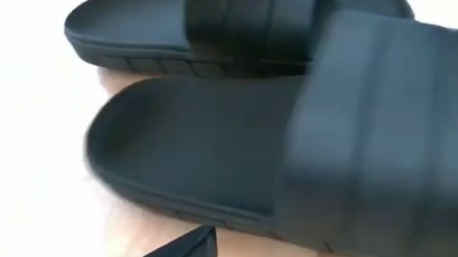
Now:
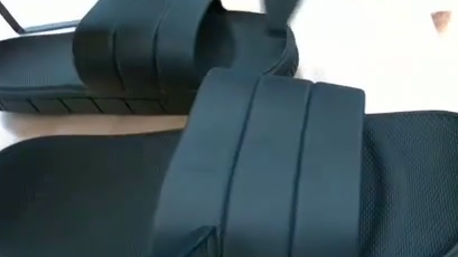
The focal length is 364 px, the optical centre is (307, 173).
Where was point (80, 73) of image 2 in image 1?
[188, 32]
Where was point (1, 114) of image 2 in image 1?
[99, 70]
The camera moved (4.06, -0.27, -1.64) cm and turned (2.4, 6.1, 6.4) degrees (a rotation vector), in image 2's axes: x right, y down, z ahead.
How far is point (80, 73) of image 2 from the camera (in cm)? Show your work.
Same point in image 1: (188, 32)
Lens distortion: small
Corrected for the turn = (188, 32) rotated by (-2.4, -6.1, -6.4) degrees = (131, 60)
Disparity in x = 131 - 80 = 51 px
Pixels from centre = 131 - 307 = -176 px
Depth = (focal length * move right - pixels from centre * move ahead) / disparity = (364 * 4.06 - (-176) * (-1.64)) / 51 = (1477.84 - 288.64) / 51 = 1189.2 / 51 = 23.3 cm
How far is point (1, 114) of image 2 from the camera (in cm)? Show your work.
Same point in image 1: (99, 70)
Lens distortion: too large to triangulate
Depth: about 28.1 cm
